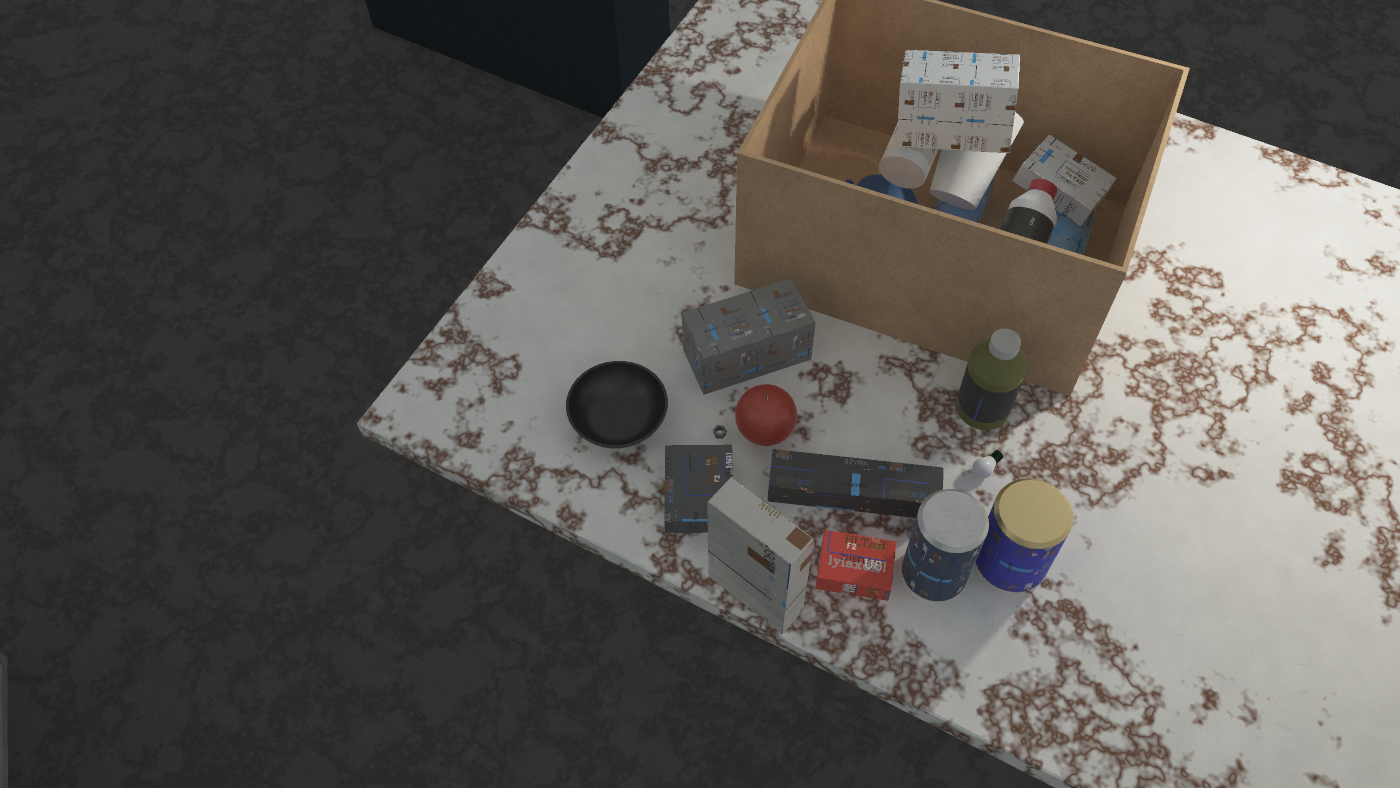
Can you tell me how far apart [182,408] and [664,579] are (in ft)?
4.74

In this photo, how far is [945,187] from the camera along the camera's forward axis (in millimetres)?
1372

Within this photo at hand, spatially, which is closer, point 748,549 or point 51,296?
point 748,549

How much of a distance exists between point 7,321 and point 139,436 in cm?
42.4

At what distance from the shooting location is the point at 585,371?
1335 millimetres

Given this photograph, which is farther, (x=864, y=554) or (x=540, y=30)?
(x=540, y=30)

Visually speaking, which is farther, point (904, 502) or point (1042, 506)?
point (904, 502)

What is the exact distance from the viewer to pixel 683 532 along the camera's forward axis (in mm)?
1261

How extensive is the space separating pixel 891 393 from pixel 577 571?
940 mm

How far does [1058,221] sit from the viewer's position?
1392 mm

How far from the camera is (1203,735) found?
114.5cm

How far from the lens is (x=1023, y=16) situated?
287.6cm

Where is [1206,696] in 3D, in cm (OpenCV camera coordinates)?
(48.3, 28.8, 116.5)

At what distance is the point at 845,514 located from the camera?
1273 millimetres

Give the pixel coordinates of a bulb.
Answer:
(986, 464)

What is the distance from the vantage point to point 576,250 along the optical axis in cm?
146.5

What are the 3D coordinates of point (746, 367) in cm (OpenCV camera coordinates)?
(5.1, -2.9, 133.8)

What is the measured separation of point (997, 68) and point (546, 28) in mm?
1500
